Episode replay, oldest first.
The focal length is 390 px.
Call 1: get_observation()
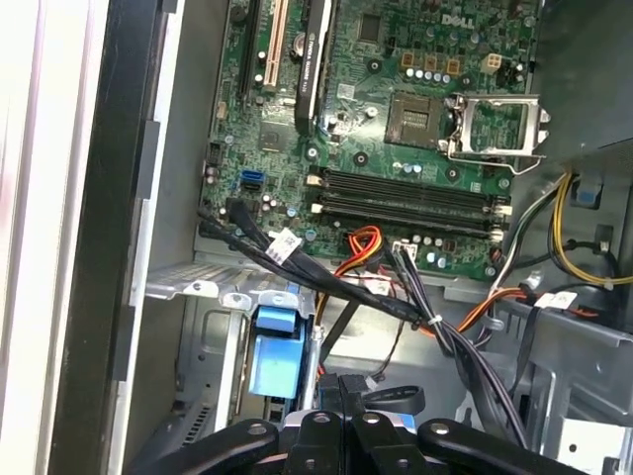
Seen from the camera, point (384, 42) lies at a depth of thirty-one centimetres.
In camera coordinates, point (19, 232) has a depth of fifteen centimetres.
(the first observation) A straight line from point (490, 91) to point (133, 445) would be thirty-five centimetres long.
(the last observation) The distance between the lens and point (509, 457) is ten centimetres.
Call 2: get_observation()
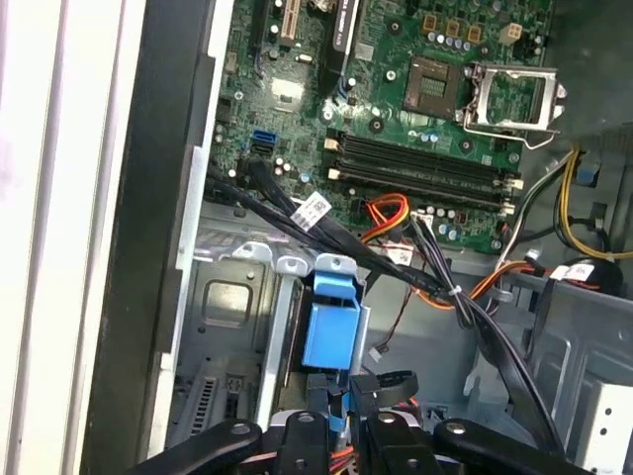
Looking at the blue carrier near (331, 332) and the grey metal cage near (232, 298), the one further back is the grey metal cage.
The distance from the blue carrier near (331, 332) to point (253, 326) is sixteen centimetres.
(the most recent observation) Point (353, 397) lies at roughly fourteen centimetres from the camera.
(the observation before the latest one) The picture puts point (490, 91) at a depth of thirty-one centimetres.
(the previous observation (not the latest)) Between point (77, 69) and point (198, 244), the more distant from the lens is point (198, 244).
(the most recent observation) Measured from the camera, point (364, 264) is twenty-five centimetres away.
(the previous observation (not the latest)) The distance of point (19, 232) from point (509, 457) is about eighteen centimetres.
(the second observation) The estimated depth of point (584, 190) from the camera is thirty-four centimetres.
